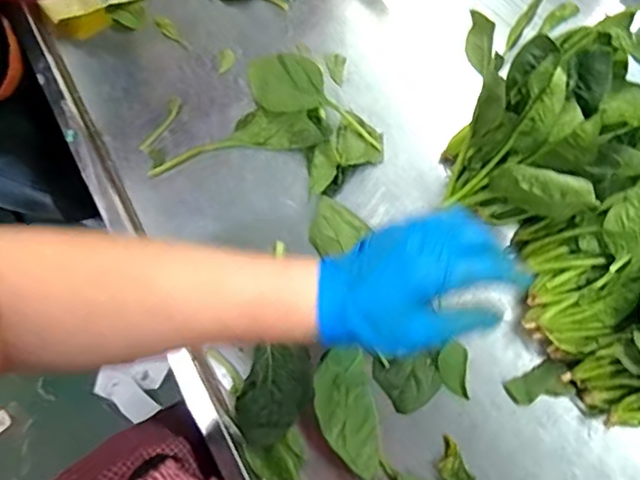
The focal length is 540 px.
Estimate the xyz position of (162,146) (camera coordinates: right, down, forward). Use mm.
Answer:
(-166, -106, 629)

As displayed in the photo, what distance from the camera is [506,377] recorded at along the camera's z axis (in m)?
0.524

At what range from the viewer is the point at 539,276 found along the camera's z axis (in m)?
0.502

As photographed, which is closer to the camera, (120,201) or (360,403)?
(360,403)

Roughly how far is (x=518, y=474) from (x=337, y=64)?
18.39 inches

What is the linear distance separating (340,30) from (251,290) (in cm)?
37.3

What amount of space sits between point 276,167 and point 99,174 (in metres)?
0.181

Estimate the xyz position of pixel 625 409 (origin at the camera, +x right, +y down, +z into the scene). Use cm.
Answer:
(27.8, 15.5, 46.7)

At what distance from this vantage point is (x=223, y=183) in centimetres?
60.8

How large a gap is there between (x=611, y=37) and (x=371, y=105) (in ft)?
0.864

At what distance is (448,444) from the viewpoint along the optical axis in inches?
20.41

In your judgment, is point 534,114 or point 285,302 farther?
point 534,114

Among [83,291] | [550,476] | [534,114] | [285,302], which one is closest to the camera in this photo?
[83,291]

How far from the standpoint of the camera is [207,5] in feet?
2.154

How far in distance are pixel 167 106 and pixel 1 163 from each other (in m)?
0.278

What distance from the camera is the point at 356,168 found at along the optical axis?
0.586m

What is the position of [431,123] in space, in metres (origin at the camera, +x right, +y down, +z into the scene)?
(0.130, -0.135, 0.602)

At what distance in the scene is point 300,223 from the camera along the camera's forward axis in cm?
60.9

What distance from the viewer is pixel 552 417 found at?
1.674ft

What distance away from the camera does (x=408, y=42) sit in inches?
26.11

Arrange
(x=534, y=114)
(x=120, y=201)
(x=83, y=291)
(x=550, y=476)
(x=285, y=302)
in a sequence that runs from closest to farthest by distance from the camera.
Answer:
(x=83, y=291), (x=285, y=302), (x=534, y=114), (x=550, y=476), (x=120, y=201)

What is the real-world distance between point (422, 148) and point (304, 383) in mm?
274

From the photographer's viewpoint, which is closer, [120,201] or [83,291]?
[83,291]
